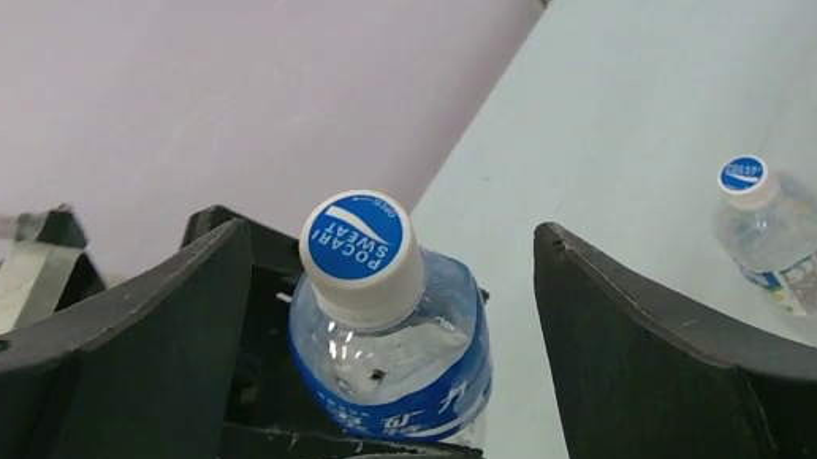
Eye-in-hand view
Between the small bottle near [779, 230] and the white cap near [361, 257], which is nearer the lens?
A. the white cap
B. the small bottle
Answer:
A
Estimate how far the small bottle near [779, 230] lies from the white cap near [361, 257] in the physical scene.
A. 334 millimetres
B. 163 millimetres
Answer:
A
Verify: width of the white cap near [361, 257] > 60 millimetres?
A. No
B. Yes
Answer:
A
